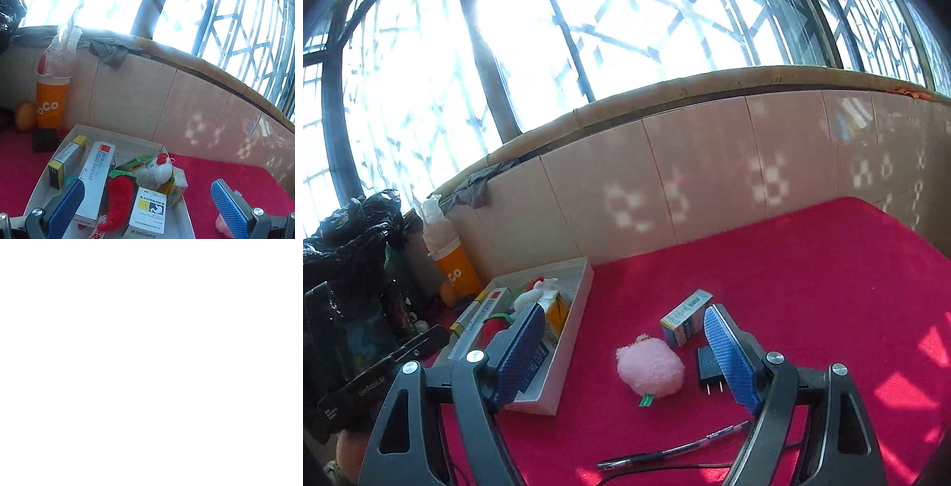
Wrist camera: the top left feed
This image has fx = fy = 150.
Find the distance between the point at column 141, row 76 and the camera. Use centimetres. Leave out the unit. 38.4
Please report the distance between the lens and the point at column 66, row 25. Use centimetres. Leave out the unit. 22.4
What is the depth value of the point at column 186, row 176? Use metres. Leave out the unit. 0.392
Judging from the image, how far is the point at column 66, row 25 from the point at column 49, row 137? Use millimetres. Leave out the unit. 243
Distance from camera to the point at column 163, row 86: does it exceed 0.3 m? yes
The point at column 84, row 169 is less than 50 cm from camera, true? yes
